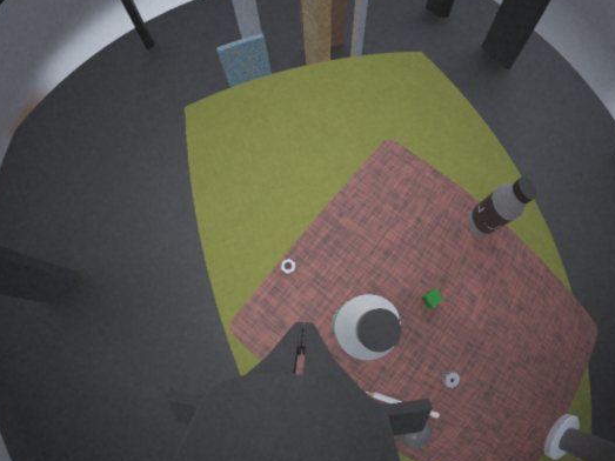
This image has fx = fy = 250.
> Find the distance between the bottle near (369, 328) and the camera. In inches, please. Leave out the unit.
6.1
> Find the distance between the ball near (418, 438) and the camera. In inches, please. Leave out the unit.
7.9
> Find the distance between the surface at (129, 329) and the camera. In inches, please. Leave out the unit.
38.2
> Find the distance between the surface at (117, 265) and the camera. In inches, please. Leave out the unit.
42.7
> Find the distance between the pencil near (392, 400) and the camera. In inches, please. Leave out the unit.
9.8
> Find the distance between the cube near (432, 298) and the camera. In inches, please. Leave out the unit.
10.9
